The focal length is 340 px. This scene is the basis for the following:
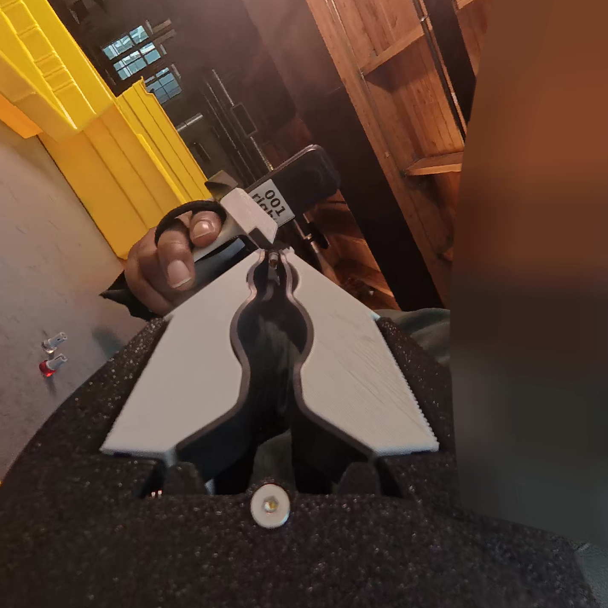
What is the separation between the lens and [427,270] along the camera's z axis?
4.696m

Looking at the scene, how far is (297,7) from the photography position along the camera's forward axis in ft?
11.984

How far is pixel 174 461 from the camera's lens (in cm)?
6.3

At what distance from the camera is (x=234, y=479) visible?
0.928ft

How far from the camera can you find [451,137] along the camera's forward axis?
3.692m

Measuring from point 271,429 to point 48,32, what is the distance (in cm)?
53.9

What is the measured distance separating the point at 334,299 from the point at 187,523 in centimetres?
6.9

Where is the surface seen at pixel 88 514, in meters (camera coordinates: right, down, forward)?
(-0.034, 0.033, 0.054)

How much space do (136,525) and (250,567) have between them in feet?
0.057

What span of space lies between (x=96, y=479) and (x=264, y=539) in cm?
3.1

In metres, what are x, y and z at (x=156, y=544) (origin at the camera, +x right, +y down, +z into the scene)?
(-0.021, 0.033, 0.048)

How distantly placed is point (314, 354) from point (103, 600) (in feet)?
0.184

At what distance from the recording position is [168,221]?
0.211 m

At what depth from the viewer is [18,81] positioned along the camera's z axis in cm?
27.7

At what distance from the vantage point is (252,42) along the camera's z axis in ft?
13.959

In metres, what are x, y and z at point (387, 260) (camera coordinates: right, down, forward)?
(1.107, -0.585, 4.669)

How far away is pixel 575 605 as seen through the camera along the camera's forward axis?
0.050 m
